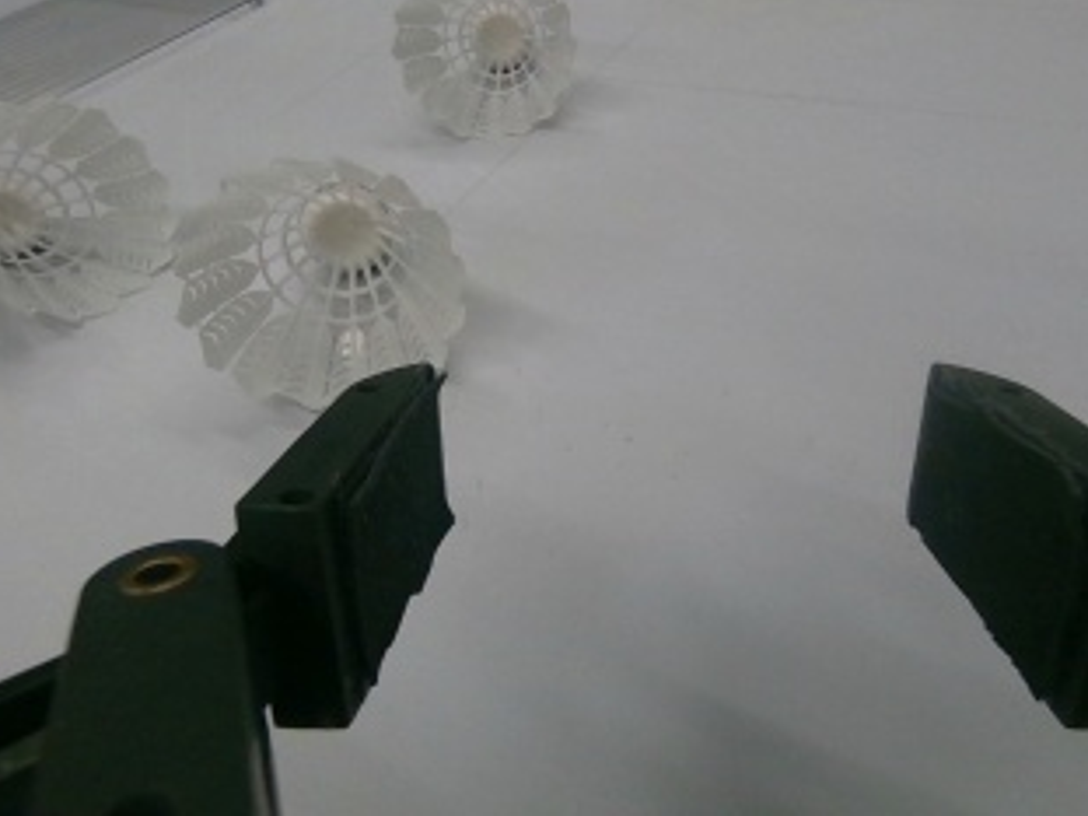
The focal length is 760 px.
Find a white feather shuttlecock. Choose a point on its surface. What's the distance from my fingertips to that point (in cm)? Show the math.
Where the fingertips would meet: pixel (678, 439), depth ≈ 11.2 cm
White feather shuttlecock: pixel (50, 215), depth ≈ 22.1 cm
Forward = object depth - fingertip depth = 22.1 - 11.2 = 10.9 cm
Right of the fingertips ≈ -17.5 cm
Down from the fingertips ≈ -5.9 cm
Straight-line distance = sqrt(forward^2 + right^2 + down^2) = sqrt(10.9^2 + (-17.5)^2 + (-5.9)^2) = 21.4 cm
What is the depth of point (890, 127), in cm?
26.2
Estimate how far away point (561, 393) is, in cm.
18.7
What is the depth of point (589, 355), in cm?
19.5
